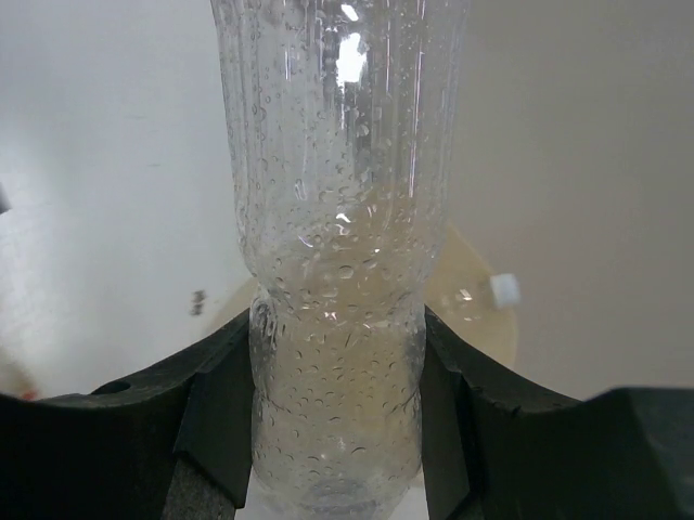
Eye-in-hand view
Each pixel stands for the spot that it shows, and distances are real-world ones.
Prompt: How far from the spot at pixel <152, 70> is the spot at pixel <355, 125>?
Response: Roughly 555 mm in a straight line.

Prompt: Who's closer to the camera, the spot at pixel <261, 187> or the spot at pixel <152, 70>?
Response: The spot at pixel <261, 187>, I think.

Prompt: The spot at pixel <605, 126> from the spot at pixel <317, 386>, distance?
Response: ~496 mm

Prompt: Which is nearest the camera out of the spot at pixel <317, 386> and the spot at pixel <620, 302>?
Response: Closer: the spot at pixel <317, 386>

